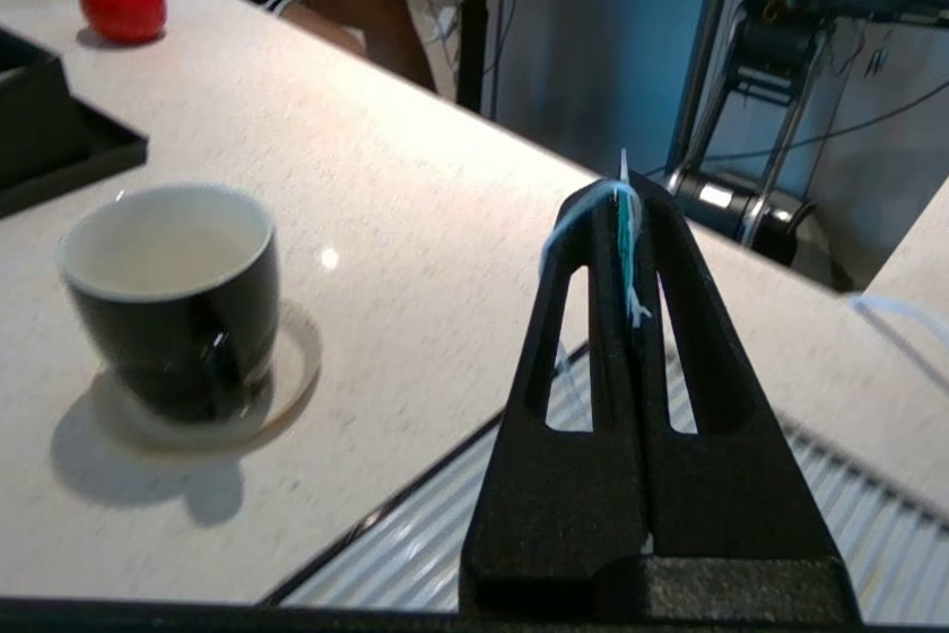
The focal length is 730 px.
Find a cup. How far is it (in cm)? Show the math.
Position in the image: (171, 256)
Edge pixels: (162, 188), (178, 422)
Size in the image = sqrt((178 - 162)^2 + (422 - 188)^2) = 235 px
True size: about 11.6 cm
Depth = focal length * true size / size in the image = 730 * 11.6 / 235 = 36.0 cm
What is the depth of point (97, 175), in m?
0.525
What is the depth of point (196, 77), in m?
0.677
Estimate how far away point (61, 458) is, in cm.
34.3
